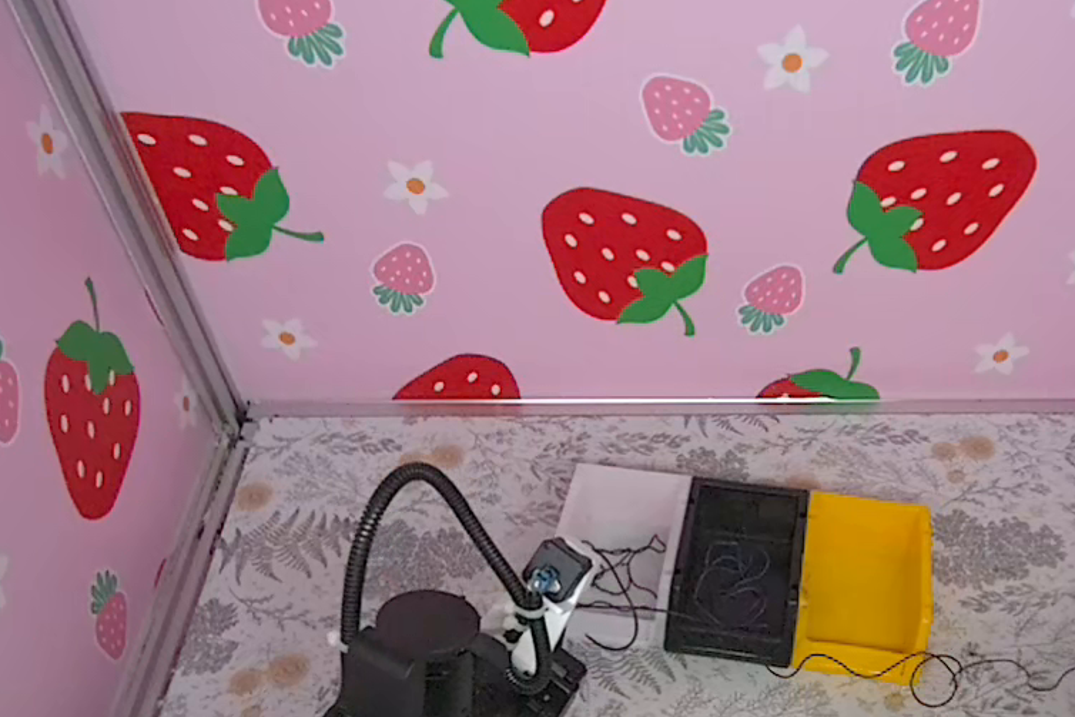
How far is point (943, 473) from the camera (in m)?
1.182
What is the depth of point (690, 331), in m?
1.194
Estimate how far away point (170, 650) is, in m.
1.054
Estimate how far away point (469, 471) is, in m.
1.182
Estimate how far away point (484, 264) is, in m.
1.123
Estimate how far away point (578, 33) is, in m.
0.938
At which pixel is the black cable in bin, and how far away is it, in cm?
(723, 589), 106.3 cm
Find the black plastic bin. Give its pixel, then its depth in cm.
(740, 549), 106.7 cm
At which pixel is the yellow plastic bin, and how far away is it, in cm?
(867, 612), 104.4 cm
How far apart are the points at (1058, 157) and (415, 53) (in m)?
0.625
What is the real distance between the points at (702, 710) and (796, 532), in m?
0.196
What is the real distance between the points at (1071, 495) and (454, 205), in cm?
73.9
